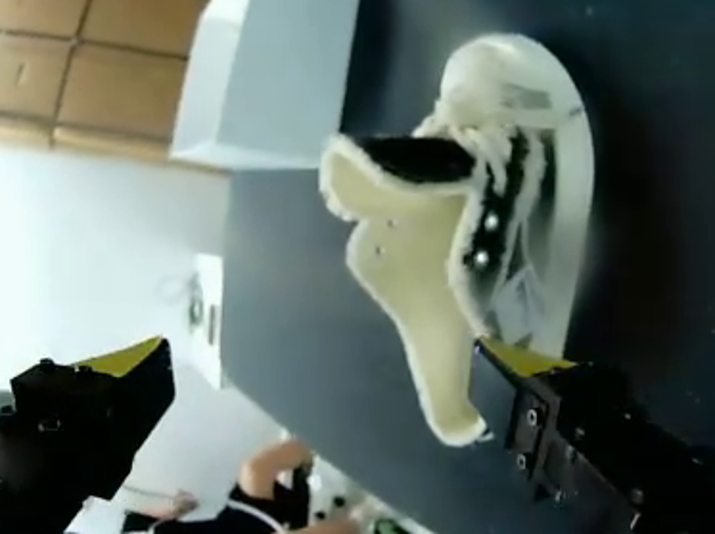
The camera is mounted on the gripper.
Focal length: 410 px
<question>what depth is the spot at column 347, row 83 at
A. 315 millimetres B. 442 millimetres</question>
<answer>B</answer>
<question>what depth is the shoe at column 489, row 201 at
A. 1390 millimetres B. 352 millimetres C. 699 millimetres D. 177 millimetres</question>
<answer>D</answer>
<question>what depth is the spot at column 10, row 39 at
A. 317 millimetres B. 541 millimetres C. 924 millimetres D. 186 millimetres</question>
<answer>C</answer>
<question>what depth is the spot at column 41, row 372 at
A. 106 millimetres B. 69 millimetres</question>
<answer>B</answer>
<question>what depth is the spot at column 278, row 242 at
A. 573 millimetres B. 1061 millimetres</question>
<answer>A</answer>
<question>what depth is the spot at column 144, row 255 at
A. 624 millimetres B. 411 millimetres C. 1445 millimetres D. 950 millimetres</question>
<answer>C</answer>
